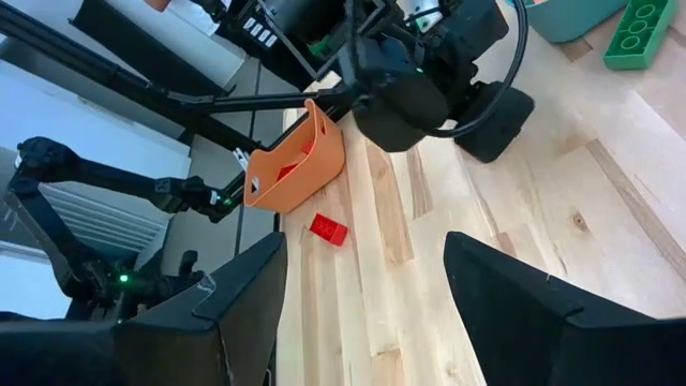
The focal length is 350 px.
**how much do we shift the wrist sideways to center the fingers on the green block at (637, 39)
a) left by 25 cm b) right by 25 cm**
b

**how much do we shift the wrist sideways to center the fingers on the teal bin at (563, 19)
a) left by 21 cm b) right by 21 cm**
b

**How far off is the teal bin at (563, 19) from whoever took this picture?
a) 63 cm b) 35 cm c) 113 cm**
b

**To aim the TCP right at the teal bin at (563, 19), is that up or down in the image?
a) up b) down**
a

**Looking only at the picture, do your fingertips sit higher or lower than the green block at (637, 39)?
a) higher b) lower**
b

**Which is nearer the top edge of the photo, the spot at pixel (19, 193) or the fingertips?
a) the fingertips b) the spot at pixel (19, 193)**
b

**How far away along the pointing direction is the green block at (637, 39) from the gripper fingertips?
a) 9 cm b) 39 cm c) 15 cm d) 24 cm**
d

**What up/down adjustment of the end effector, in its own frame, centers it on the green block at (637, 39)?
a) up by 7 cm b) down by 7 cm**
a

